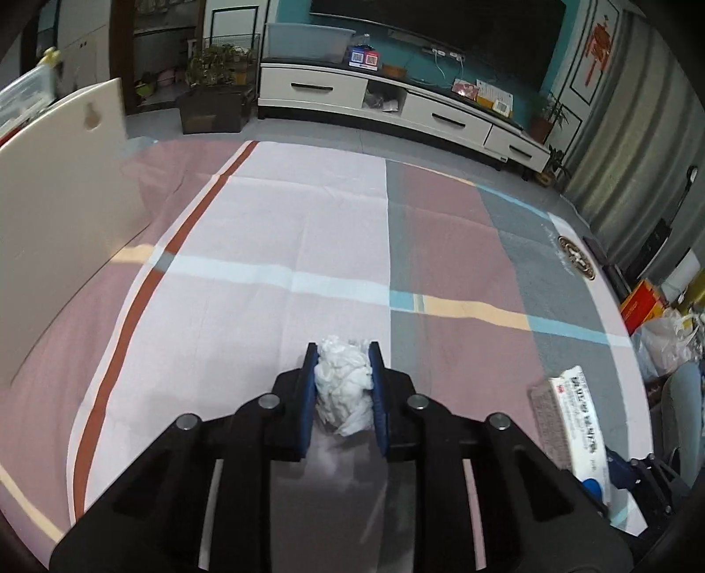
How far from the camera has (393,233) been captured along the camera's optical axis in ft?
0.651

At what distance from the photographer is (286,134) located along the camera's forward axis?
1242 mm

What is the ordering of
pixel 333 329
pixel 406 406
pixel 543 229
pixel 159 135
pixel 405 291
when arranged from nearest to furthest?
pixel 406 406 → pixel 333 329 → pixel 405 291 → pixel 543 229 → pixel 159 135

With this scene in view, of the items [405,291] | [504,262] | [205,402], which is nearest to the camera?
[205,402]

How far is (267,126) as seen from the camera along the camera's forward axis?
128.7 cm

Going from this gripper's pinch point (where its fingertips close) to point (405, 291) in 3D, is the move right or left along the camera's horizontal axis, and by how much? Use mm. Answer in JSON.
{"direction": "right", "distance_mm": 39}

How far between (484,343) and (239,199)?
0.202 metres

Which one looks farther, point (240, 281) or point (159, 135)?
point (159, 135)

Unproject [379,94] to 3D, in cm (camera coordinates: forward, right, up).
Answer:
(129.4, 21.3, 111.5)

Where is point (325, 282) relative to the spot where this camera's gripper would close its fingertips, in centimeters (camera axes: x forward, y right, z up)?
(2.7, -1.0, 3.6)

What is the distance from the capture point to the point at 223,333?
125 millimetres

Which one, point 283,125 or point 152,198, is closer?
point 152,198

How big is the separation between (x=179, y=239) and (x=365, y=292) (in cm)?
12.7

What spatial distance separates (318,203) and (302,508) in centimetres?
19.7

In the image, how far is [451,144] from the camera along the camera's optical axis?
150.2cm

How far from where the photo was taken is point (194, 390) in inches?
4.11

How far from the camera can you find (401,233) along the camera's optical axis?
20.0 cm

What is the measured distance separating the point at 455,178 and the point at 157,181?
323 millimetres

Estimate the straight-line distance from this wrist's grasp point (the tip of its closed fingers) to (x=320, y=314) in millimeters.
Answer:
26

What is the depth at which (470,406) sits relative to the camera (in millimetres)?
124

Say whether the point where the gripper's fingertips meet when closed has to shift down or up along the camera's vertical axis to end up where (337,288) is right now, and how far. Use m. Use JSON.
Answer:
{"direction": "up", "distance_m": 0.032}

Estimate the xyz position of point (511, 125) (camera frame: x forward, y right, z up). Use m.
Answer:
(1.325, 1.132, 1.065)

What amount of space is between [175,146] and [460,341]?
336mm

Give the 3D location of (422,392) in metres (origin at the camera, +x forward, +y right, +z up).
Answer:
(0.126, 0.041, -0.055)

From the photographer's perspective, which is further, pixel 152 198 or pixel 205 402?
pixel 152 198

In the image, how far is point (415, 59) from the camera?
4.088 ft

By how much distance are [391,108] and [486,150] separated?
710 mm
